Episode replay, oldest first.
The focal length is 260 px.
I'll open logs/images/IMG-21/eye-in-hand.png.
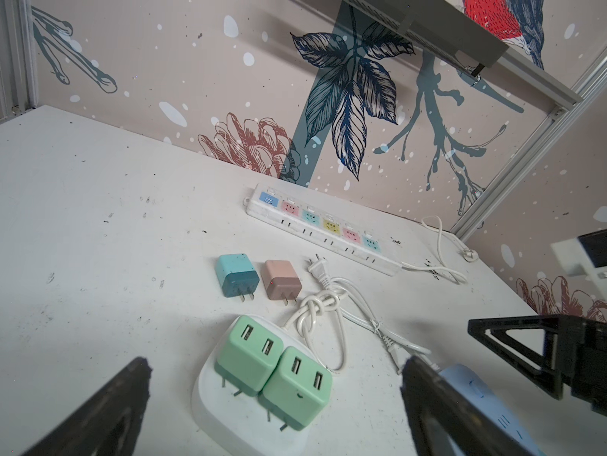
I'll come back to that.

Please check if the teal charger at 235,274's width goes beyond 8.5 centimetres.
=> no
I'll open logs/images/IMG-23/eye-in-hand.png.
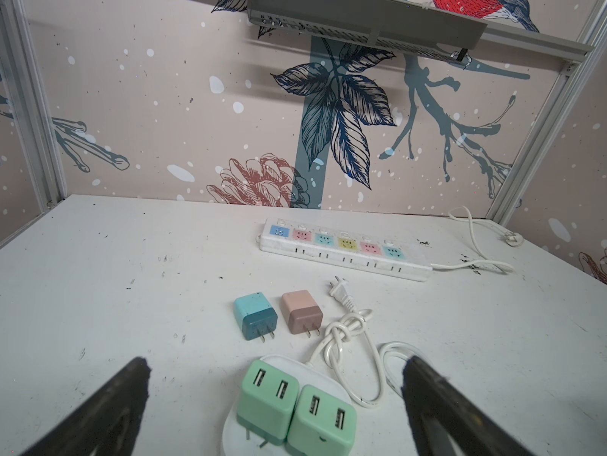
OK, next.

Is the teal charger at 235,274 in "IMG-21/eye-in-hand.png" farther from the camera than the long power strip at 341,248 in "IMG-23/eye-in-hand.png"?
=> no
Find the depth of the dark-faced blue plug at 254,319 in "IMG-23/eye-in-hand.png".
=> 29.8 centimetres
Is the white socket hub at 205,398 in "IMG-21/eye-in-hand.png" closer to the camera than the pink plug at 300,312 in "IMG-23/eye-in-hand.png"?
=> yes
